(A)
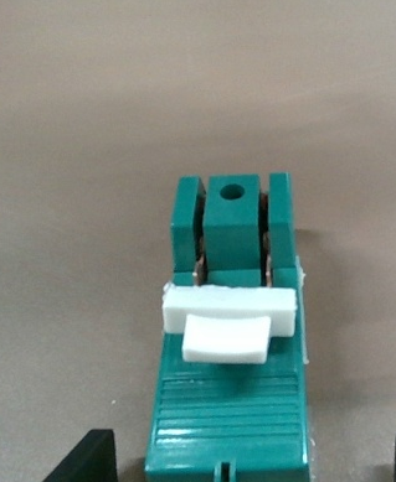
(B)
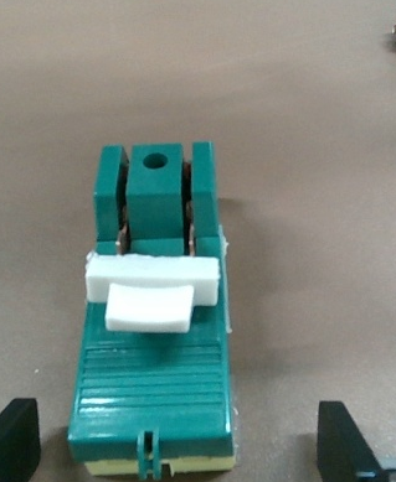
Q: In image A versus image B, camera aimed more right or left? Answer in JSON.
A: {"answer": "left"}
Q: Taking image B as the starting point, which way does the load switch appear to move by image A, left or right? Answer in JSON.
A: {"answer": "right"}
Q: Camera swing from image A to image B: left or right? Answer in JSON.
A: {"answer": "right"}
